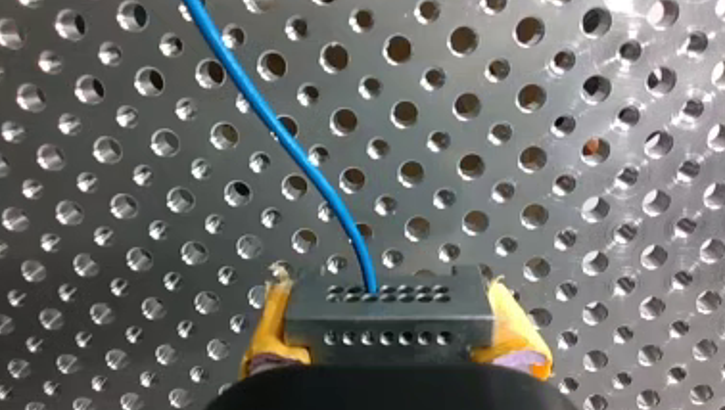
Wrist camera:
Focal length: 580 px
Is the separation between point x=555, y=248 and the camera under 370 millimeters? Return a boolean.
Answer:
true
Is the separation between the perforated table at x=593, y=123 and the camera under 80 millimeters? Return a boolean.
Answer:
false
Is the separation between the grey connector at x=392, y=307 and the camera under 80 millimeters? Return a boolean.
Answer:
false
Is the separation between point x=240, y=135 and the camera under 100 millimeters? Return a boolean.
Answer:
false
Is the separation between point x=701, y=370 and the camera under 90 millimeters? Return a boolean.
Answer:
false
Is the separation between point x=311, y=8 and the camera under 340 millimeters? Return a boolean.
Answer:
true
